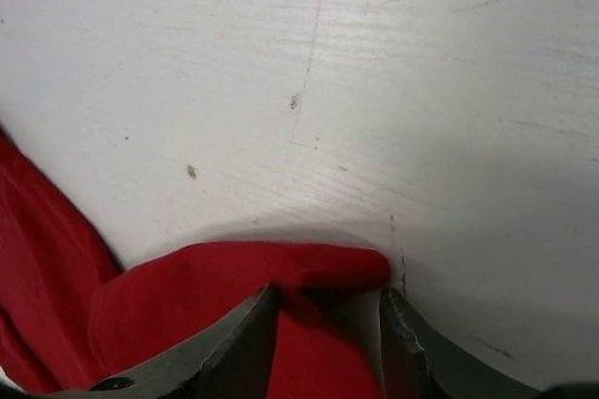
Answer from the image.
> Tell me whether the jaws would still fall short of the red cloth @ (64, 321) once pushed 2.3 inches along their axis. Yes or no?
yes
> how much left or right till im lined up with the red cloth
(in inches) Say it as you would aloud.
left by eight inches
